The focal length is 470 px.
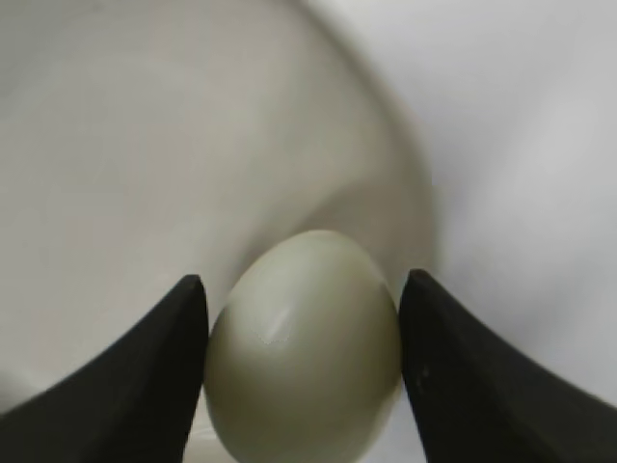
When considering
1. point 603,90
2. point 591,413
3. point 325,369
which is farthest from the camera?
point 603,90

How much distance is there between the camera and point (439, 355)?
0.289 ft

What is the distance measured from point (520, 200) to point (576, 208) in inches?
0.74

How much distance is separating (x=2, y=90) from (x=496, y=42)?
0.163 metres

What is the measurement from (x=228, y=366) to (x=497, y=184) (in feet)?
0.350

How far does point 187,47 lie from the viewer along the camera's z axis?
0.152 m

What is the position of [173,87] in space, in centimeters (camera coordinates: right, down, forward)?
(-4.5, -4.2, 15.6)

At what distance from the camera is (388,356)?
0.106m

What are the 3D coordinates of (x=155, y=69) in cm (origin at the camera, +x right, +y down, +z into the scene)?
(-5.1, -4.7, 15.5)

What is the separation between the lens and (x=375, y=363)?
0.102 meters

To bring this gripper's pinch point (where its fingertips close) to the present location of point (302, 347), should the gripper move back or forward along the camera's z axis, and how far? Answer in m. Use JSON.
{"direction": "back", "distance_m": 0.024}

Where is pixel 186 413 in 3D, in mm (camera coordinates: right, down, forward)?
(-24, 39, 93)

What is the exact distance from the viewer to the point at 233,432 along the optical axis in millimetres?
100

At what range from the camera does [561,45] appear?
14.2 centimetres

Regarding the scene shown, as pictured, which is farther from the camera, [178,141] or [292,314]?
[178,141]

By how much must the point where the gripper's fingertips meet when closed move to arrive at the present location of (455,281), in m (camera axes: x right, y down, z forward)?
(0.052, -0.002, 0.047)

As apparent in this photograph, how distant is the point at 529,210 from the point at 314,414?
0.344ft

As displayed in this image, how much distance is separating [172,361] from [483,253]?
0.386 feet

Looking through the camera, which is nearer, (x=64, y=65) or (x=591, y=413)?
(x=591, y=413)

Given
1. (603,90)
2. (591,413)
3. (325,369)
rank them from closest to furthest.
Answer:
(591,413) < (325,369) < (603,90)

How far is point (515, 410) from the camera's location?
65 mm

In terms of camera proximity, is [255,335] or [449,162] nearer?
[255,335]

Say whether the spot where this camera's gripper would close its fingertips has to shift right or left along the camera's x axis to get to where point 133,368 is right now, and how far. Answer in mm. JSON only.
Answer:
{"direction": "left", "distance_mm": 28}

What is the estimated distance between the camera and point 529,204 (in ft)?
0.520

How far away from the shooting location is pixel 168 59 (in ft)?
0.505

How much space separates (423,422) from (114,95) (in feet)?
0.447

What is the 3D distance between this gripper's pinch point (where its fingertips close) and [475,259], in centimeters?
7.4
